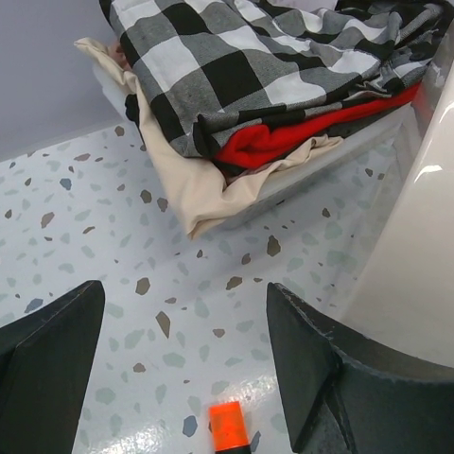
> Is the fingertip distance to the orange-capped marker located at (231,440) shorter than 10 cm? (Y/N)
N
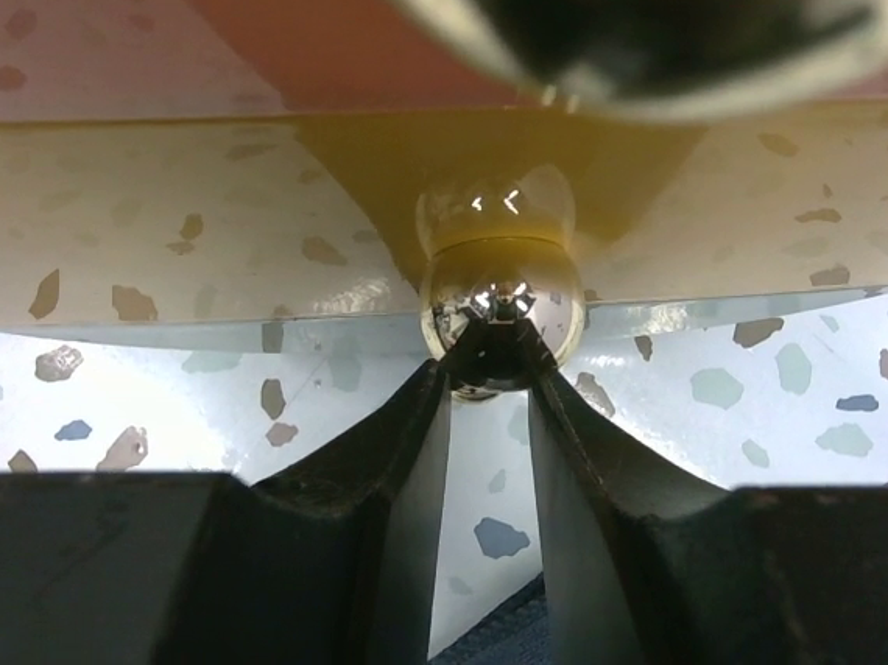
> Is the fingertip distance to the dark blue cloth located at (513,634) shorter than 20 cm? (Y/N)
Y
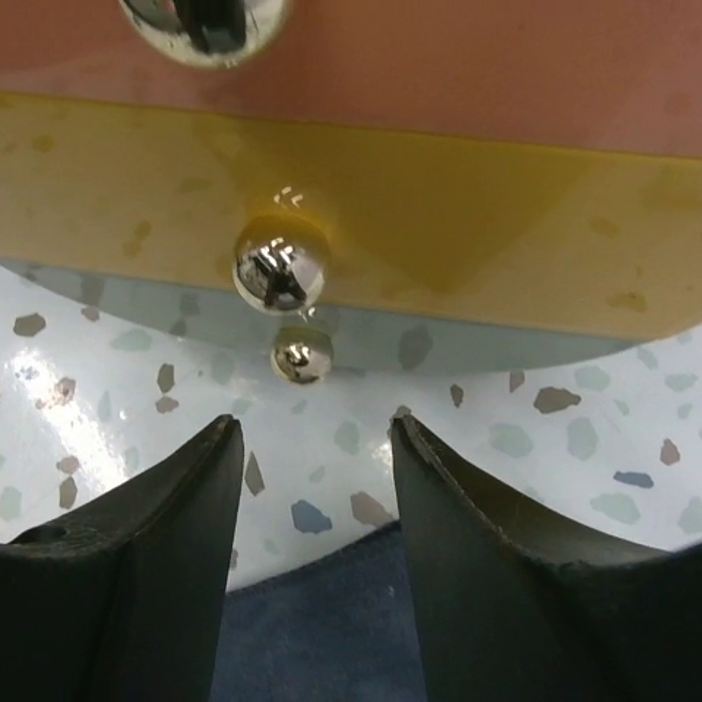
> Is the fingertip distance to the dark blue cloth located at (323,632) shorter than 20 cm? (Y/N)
Y
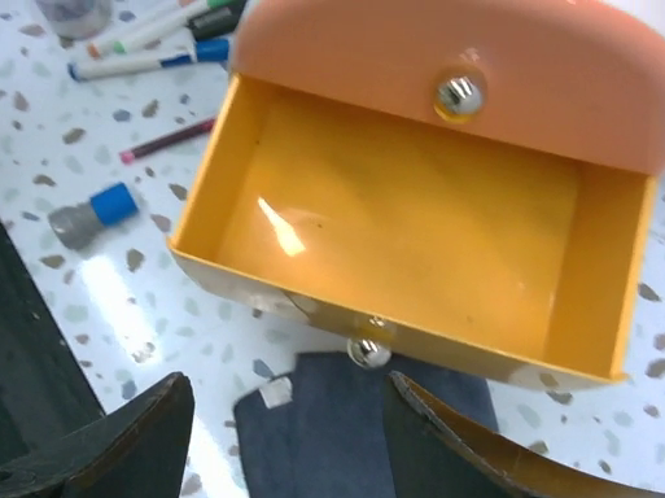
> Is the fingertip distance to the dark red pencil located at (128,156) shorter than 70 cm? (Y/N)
Y
